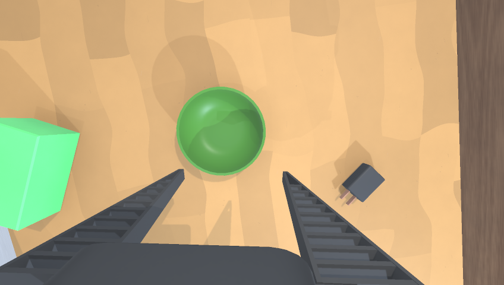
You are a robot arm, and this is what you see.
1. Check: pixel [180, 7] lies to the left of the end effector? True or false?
true
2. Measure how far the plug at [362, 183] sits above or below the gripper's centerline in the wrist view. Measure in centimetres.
down by 6.5
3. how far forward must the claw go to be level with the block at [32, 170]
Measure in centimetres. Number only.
6.0
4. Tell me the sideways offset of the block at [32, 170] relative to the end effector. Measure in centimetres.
left by 21.9
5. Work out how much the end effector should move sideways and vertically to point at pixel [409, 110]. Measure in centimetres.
right by 22.1 / up by 2.2
